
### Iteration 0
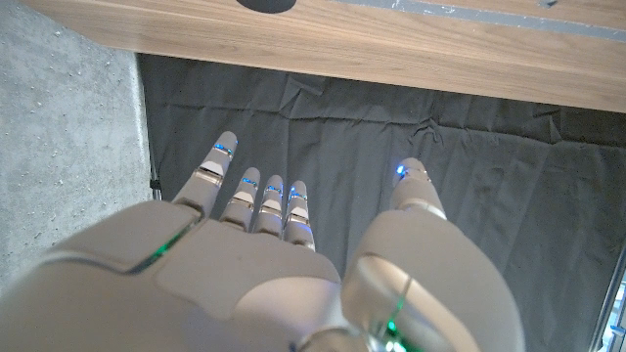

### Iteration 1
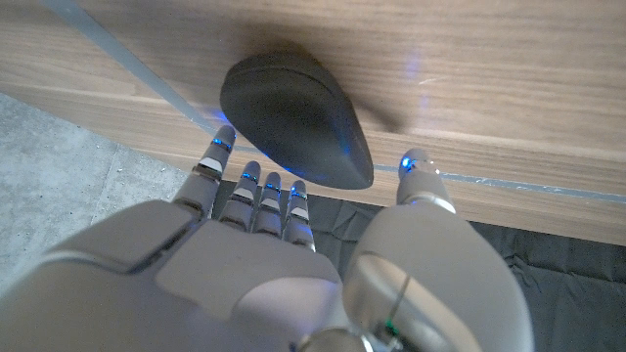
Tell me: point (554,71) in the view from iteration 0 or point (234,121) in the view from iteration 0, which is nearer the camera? Point (554,71) in the view from iteration 0.
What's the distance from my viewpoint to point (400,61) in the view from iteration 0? Approx. 37.8 centimetres.
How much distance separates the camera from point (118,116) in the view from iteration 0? Approx. 51.1 centimetres.
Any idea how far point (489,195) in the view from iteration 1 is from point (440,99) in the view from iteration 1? Approx. 21.1 centimetres.
